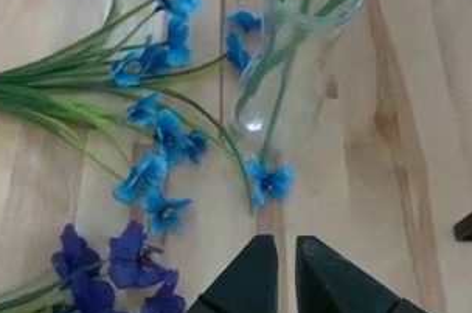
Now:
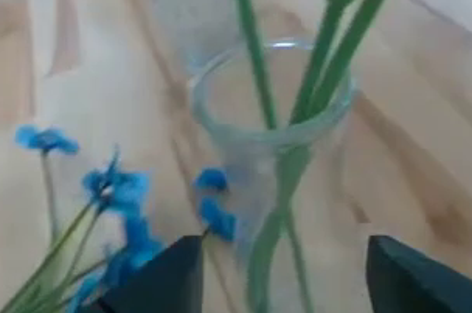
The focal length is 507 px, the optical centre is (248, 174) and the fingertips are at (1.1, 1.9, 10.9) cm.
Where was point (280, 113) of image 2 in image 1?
[312, 5]
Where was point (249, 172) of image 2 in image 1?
[273, 29]
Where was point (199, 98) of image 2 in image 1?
out of view
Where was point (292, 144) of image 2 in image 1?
[308, 26]
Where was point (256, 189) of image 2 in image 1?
[273, 41]
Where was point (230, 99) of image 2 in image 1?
out of view
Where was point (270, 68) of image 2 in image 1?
out of view
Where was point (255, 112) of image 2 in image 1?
out of view
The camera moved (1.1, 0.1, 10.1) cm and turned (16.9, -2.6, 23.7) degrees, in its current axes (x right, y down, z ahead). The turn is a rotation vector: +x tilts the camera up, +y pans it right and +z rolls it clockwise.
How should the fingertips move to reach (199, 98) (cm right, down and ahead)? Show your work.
In image 1: out of view, so can't triangulate
Depth ≈ 14.4 cm
Right of the camera = (x − centre x) × depth / focal length = (199 − 248) × 14.4 / 507 = -1.4 cm
Down from the camera = (y − centre y) × depth / focal length = (98 − 174) × 14.4 / 507 = -2.2 cm
From the fingertips = (right, down, depth) − fingertips = (-1.4, -2.2, 14.4) − (1.1, 1.9, 10.9) = (-2.5, -4.1, 3.5) cm
Would the fingertips close on that exact spot? no
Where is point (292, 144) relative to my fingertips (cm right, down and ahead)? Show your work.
In image 1: (308, 26)
Lens distortion: small
Corrected for the turn = (308, 26) rotated by (-16.9, 2.6, -23.7) degrees = (296, 160)
Shift in y = 160 − 144 = 16 px
Pixels from centre = 160 − 174 = -14 px
Depth = (focal length × move down − pixels from centre × move ahead) / shift = (507 × 0.1 − (-14) × 10.1) / 16 = (50.7 − (-141.4)) / 16 = 192.1 / 16 = 12.0 cm
Right of the camera = (x − centre x) × depth / focal length = (292 − 248) × 12.0 / 507 = 1.0 cm
Down from the camera = (y − centre y) × depth / focal length = (144 − 174) × 12.0 / 507 = -0.7 cm
From the fingertips = (right, down, depth) − fingertips = (1.0, -0.7, 12.0) − (1.1, 1.9, 10.9) = (-0.1, -2.6, 1.1) cm
Would the fingertips close on that exact spot? no
